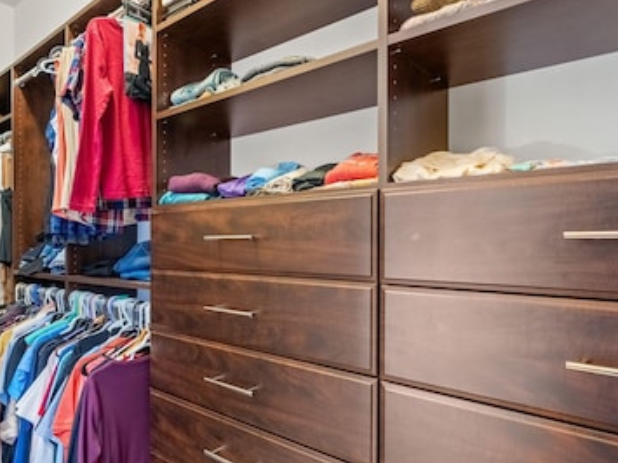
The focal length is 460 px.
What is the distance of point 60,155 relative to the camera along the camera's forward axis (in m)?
1.62

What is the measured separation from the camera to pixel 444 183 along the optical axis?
92 centimetres

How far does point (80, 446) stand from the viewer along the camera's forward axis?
1246 mm

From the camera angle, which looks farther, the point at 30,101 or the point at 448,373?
the point at 30,101

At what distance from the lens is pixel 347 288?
1.00 meters

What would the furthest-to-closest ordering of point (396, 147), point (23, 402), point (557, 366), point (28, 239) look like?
1. point (28, 239)
2. point (23, 402)
3. point (396, 147)
4. point (557, 366)

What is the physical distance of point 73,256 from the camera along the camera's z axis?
1.87 meters

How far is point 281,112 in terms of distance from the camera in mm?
1468

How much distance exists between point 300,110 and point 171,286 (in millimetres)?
671

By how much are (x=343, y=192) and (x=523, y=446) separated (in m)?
0.55

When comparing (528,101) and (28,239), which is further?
(28,239)

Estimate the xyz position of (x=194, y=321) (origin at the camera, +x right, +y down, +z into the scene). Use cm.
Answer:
(-34, 26, 128)

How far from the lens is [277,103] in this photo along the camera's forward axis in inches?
54.6

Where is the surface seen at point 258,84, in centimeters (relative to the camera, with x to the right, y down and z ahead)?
(-14, -38, 122)

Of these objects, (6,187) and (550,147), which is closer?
(550,147)

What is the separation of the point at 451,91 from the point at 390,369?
2.45ft

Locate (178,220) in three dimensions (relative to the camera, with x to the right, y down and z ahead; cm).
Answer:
(-40, -3, 133)

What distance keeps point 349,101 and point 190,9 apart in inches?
21.4

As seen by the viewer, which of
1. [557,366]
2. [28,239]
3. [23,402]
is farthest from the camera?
[28,239]

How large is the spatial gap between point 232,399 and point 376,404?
41cm

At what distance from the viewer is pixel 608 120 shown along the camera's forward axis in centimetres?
112

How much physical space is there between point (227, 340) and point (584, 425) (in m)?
0.75

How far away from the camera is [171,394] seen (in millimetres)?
1326
